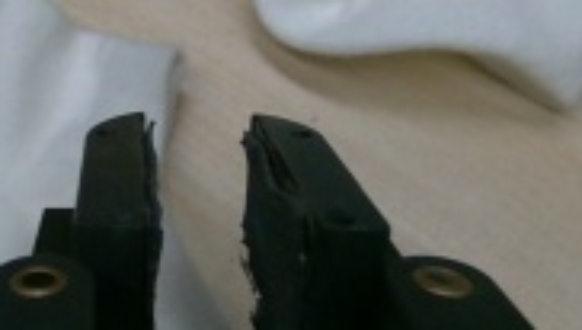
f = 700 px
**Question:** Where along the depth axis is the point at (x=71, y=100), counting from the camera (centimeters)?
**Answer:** It's about 14.3 centimeters away.

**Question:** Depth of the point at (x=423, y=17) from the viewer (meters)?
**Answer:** Roughly 0.147 meters from the viewpoint.

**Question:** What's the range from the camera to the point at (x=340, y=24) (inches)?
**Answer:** Around 5.9 inches.

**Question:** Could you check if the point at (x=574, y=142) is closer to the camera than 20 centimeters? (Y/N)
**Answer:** Y

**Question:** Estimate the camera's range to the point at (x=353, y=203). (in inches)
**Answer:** That's 3.1 inches.

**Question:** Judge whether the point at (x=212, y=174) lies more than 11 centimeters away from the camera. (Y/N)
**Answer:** Y

